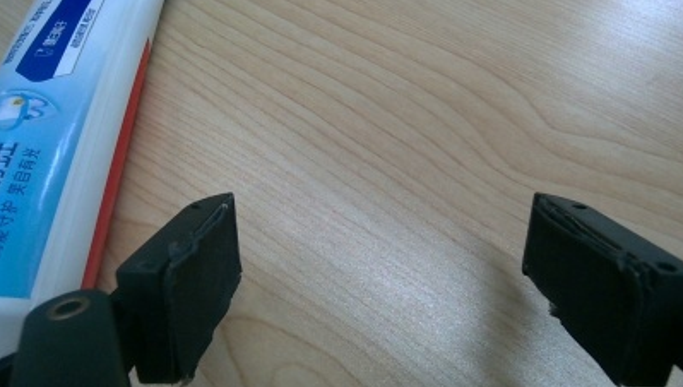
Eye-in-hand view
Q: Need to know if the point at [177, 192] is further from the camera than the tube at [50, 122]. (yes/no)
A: Yes.
